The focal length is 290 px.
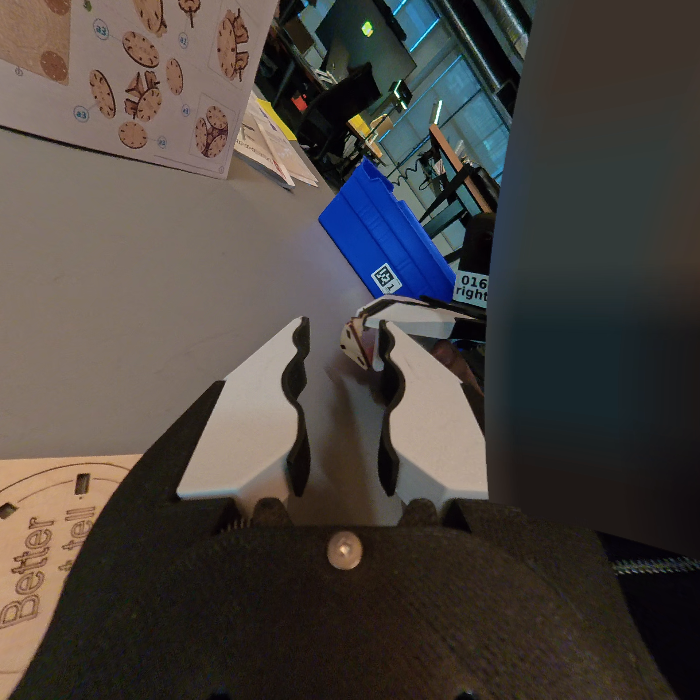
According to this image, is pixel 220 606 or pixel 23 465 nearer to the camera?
pixel 220 606

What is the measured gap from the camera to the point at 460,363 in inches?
9.20

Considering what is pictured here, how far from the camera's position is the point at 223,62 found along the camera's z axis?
0.696ft

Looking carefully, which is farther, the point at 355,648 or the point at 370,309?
the point at 370,309

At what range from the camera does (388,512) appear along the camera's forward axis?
20.7cm

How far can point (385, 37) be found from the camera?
461.6 cm

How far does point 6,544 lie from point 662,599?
320mm

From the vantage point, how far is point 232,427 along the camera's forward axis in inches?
3.06

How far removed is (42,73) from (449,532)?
0.246m

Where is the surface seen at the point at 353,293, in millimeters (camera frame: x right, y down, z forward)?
(4, -75, 387)

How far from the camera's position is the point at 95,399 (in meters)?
0.111

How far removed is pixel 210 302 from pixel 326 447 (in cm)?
11.8

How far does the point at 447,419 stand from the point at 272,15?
32.1 centimetres

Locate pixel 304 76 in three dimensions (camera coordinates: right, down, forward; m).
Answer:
(-0.326, -1.965, 2.112)

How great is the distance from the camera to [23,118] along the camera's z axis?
0.463 ft

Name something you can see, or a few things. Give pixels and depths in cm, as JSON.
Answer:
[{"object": "small slotted wooden disc", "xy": [350, 341], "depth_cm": 17.3}, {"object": "engraved plywood sheet", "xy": [34, 549], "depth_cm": 8.0}, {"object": "blue bin", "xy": [382, 234], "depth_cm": 40.3}, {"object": "grey tabletop", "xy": [151, 303], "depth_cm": 15.0}]

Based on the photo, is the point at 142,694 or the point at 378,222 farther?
the point at 378,222

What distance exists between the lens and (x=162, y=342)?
14.3cm
